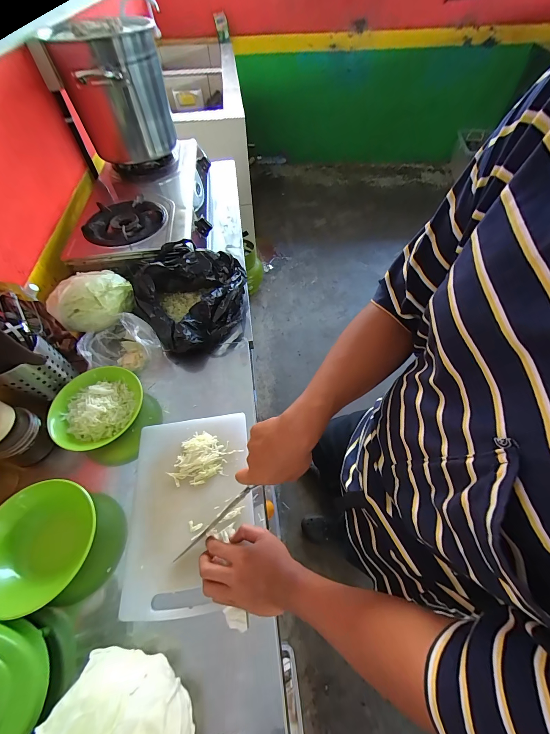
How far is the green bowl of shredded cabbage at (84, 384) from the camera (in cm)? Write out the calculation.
Endpoints: (49, 408), (141, 408)
True span: about 18.2 cm
Span in pixels = 141 - 49 = 92 px
Focal length: about 290 px
Depth = focal length * true span / span in pixels = 290 * 18.2 / 92 = 57.4 cm
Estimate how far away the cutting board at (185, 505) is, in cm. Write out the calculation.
Endpoints: (202, 418), (180, 618)
True span: about 34.8 cm
Span in pixels = sqrt((202 - 180)^2 + (618 - 418)^2) = 201 px
Depth = focal length * true span / span in pixels = 290 * 34.8 / 201 = 50.2 cm
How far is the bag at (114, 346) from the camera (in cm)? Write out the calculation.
Endpoints: (88, 368), (154, 331)
True span: about 16.5 cm
Span in pixels = sqrt((154 - 88)^2 + (368 - 331)^2) = 76 px
Depth = focal length * true span / span in pixels = 290 * 16.5 / 76 = 63.0 cm
